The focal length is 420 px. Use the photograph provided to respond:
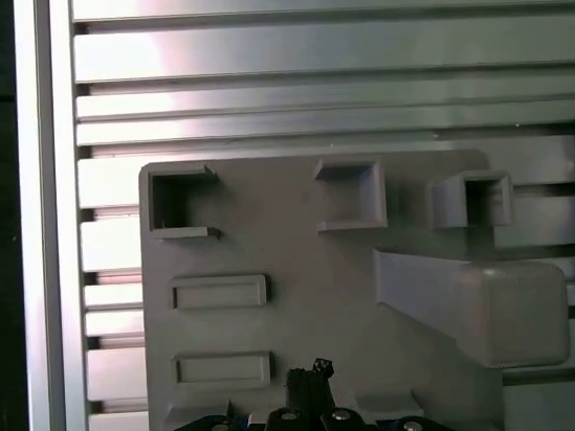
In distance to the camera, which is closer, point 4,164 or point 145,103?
point 145,103

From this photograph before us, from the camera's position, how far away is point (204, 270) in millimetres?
249

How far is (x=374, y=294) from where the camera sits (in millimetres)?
252

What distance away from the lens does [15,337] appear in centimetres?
103.2

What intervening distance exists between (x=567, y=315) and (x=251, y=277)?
0.158m

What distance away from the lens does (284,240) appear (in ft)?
0.824

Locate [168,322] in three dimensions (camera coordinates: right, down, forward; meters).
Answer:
(-0.072, 0.065, 0.247)

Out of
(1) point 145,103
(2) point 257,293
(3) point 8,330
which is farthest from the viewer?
(3) point 8,330

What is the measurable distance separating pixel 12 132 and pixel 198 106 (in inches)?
41.47

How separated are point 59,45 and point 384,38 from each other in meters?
0.207

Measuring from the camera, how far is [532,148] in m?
0.268

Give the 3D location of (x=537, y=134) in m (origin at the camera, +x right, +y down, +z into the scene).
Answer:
(0.163, -0.053, 0.271)

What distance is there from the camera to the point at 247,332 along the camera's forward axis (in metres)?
0.248

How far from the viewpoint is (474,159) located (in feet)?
0.856

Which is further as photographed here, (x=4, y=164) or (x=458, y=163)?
(x=4, y=164)

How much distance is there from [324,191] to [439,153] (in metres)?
0.076

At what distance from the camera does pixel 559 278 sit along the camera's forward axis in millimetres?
117

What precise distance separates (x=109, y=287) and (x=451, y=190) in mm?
210

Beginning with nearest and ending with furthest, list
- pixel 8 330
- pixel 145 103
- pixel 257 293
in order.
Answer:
pixel 257 293 < pixel 145 103 < pixel 8 330

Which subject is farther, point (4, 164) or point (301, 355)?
point (4, 164)

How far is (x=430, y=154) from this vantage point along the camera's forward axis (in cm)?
25.8

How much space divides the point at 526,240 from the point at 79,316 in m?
0.286

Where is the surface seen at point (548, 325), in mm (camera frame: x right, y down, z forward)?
(73, 31, 115)
